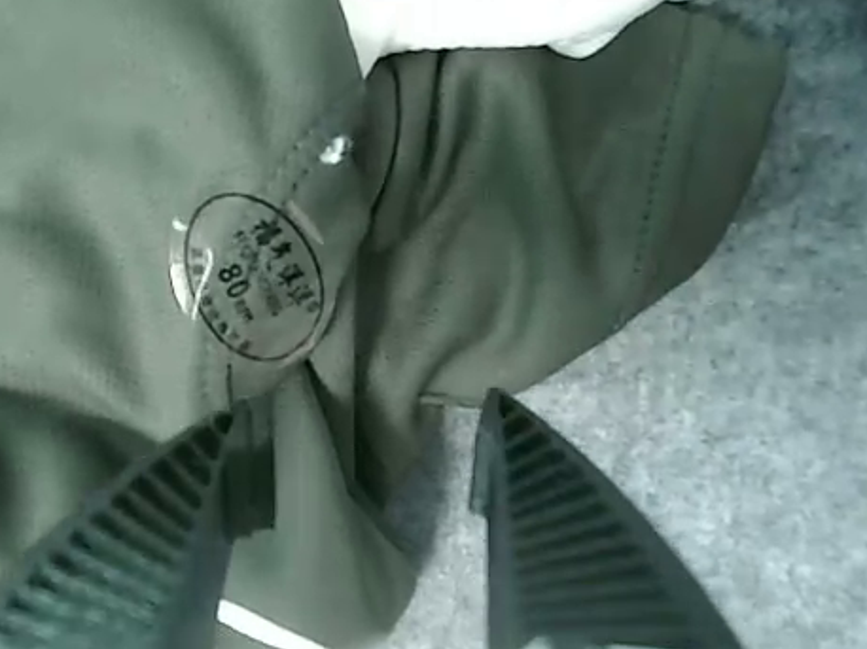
How wide does the round sticker measure?

That'd be about 0.030 meters.

the depth at the round sticker?

The depth is 0.143 meters.

